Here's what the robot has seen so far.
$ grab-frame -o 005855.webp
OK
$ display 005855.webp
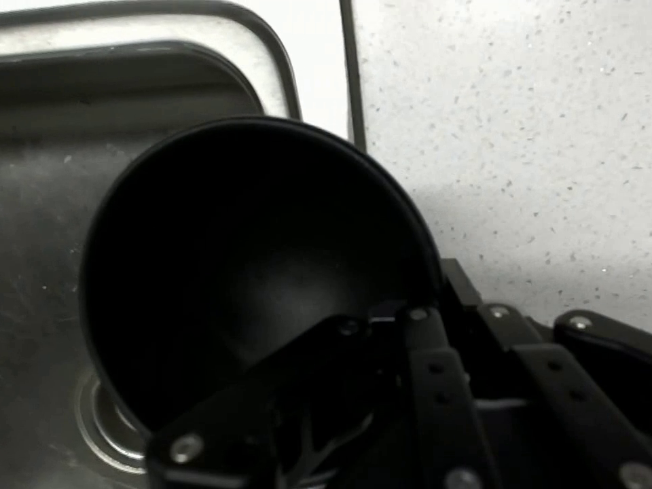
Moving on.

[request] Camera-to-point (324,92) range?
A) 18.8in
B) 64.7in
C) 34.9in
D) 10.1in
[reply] D
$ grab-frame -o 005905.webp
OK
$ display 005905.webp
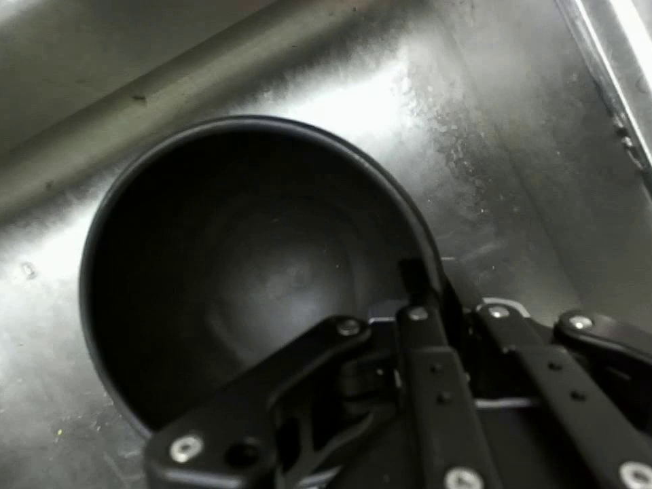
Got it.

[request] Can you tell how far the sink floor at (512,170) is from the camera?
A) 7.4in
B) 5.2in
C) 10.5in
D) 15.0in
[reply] C
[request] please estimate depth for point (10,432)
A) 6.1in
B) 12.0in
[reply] B
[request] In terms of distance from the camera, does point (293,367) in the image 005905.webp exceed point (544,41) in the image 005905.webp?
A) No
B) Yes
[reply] A
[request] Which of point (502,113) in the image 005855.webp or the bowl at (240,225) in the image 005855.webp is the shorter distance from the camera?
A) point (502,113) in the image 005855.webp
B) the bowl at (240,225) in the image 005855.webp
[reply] B
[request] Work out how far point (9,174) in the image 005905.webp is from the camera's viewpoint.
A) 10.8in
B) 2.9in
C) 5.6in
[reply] A
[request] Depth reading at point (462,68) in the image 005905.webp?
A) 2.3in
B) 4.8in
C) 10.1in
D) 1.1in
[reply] C
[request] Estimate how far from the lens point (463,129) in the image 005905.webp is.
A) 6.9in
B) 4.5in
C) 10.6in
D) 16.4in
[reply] C
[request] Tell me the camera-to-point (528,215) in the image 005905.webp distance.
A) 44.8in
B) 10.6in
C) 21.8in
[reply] B
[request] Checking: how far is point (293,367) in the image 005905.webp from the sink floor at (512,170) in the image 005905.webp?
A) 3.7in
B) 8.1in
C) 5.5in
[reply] B
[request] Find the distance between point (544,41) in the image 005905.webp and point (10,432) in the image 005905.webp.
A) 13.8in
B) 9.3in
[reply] A
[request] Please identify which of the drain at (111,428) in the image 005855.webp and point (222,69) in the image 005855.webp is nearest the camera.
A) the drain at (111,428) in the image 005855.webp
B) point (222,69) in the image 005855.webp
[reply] B
